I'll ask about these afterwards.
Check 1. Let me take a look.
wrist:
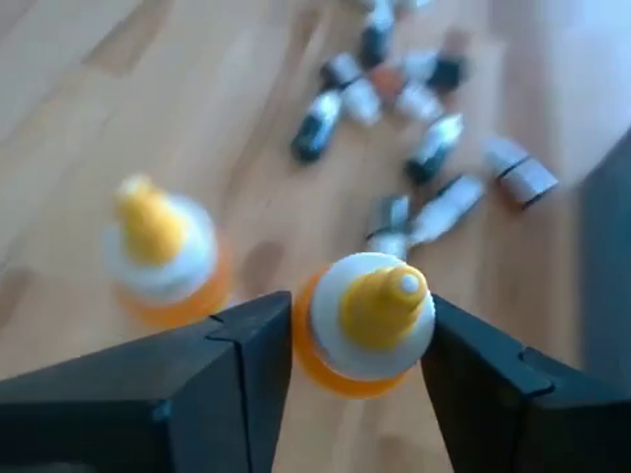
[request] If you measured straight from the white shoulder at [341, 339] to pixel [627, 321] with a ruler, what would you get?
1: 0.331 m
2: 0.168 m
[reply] 2
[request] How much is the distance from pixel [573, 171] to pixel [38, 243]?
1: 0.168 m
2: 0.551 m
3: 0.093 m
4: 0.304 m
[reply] 4
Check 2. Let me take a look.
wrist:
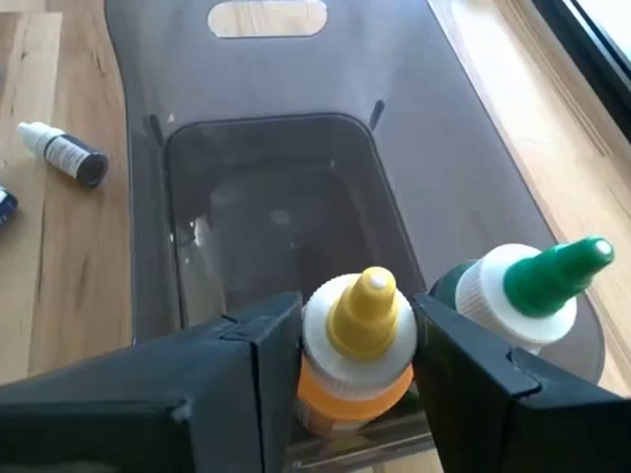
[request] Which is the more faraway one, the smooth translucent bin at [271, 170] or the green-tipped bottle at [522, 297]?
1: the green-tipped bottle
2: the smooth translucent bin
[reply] 2
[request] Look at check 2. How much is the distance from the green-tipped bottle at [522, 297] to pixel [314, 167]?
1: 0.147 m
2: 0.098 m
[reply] 1
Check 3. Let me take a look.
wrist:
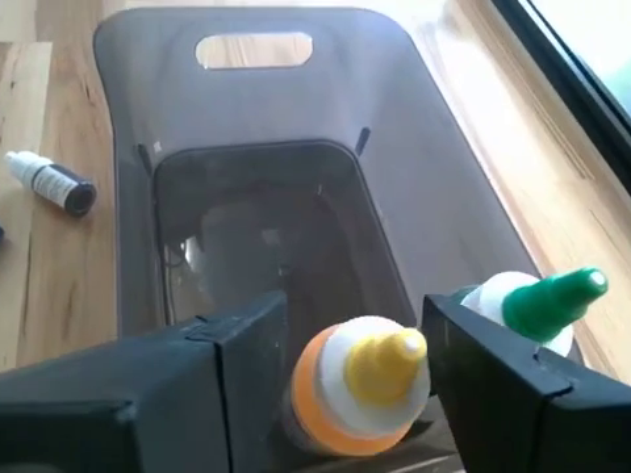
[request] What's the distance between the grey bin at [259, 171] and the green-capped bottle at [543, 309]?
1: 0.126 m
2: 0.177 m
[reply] 2
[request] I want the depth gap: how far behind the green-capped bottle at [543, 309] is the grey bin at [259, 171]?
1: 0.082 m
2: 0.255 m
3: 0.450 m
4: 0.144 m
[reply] 4
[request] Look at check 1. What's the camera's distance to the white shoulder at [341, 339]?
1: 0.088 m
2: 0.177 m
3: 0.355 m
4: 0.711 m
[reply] 1
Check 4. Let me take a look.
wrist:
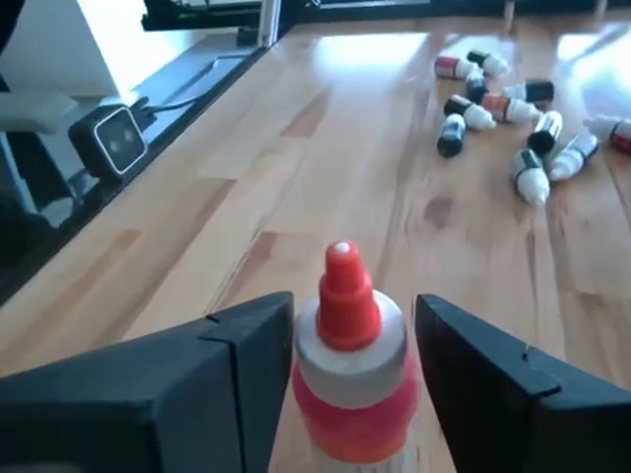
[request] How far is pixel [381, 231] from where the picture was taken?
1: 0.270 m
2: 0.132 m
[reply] 1
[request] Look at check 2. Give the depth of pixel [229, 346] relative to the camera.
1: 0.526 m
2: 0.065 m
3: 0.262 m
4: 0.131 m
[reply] 2
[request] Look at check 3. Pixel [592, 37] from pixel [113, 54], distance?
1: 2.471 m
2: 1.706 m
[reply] 1
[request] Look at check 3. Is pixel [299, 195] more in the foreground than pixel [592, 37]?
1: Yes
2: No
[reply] 1
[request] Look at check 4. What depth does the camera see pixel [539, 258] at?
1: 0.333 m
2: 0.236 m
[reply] 2
